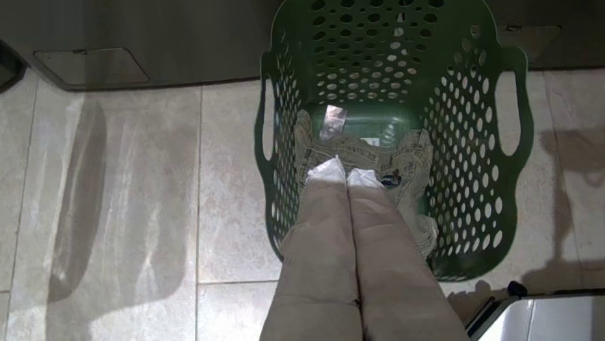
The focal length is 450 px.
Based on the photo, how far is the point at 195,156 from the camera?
0.839 meters

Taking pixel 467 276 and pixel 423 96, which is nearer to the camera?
pixel 467 276

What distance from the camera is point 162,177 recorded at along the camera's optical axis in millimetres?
827

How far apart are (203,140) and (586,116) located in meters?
0.726

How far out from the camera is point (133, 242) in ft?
2.588

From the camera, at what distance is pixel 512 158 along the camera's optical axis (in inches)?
19.09

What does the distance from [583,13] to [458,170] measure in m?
0.331

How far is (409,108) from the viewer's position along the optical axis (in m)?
0.820

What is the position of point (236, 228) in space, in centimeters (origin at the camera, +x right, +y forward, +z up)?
(-12.0, 79.3, -10.4)

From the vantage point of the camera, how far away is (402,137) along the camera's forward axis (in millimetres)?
829

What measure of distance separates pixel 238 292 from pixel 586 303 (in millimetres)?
512

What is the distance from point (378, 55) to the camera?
27.97 inches

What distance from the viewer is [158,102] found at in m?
0.874

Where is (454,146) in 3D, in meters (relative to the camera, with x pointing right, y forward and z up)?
(0.224, 0.659, 0.035)

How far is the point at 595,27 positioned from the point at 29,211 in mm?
1033

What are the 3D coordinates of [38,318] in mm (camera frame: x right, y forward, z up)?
(-458, 750, -257)

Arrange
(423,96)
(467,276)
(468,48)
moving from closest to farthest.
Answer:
(467,276)
(468,48)
(423,96)

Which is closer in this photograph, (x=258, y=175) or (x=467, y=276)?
(x=467, y=276)

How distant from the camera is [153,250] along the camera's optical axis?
0.784 metres

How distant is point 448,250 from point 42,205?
2.347 ft

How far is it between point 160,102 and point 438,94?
516 mm

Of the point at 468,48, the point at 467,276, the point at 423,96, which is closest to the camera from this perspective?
the point at 467,276

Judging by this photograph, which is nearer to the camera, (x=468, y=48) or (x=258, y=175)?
(x=468, y=48)
